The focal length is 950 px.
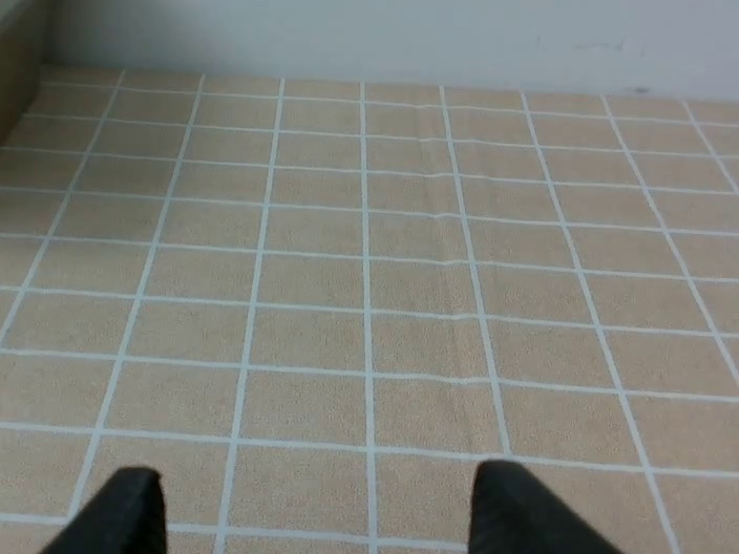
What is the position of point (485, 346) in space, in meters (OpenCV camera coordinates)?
(0.046, 0.028, 0.388)

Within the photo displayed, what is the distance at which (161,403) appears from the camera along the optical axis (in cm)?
34.2

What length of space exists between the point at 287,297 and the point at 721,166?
10.58 inches

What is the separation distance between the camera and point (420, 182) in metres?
0.49

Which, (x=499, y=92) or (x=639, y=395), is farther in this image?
(x=499, y=92)

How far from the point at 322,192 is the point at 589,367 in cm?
16.2

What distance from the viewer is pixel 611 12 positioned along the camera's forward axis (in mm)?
568

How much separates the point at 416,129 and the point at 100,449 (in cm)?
28.6

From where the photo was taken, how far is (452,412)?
0.35 m

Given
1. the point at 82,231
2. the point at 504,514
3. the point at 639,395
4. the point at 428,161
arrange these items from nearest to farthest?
the point at 504,514, the point at 639,395, the point at 82,231, the point at 428,161

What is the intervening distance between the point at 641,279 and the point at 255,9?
27.4cm

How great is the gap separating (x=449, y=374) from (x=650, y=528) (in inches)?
3.58

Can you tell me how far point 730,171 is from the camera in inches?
20.88

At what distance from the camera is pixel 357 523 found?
30.7 cm

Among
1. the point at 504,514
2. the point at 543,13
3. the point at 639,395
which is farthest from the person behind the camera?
the point at 543,13

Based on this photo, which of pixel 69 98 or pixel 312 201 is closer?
pixel 312 201

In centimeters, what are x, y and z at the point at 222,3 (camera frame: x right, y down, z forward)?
(-8.7, -16.1, 55.7)

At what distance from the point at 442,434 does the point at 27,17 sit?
29.7 cm

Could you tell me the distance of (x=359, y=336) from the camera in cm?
38.5

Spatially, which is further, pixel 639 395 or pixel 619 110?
pixel 619 110

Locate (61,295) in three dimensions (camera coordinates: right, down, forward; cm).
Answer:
(-12.8, 0.8, 38.7)

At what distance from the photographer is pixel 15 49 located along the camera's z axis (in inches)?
18.04

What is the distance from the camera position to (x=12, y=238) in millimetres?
416
